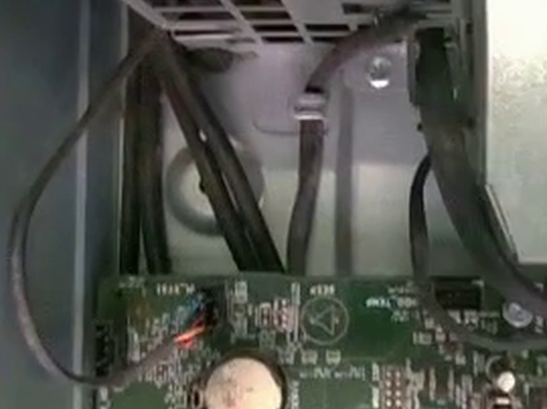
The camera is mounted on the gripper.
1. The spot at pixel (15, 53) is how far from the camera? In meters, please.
About 0.182 meters.
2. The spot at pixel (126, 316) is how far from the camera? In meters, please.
About 0.219 meters.
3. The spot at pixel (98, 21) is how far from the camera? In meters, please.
About 0.218 meters.
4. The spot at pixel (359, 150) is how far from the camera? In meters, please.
About 0.225 meters.
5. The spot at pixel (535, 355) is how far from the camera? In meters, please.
About 0.203 meters.
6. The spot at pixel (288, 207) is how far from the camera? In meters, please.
About 0.229 meters.
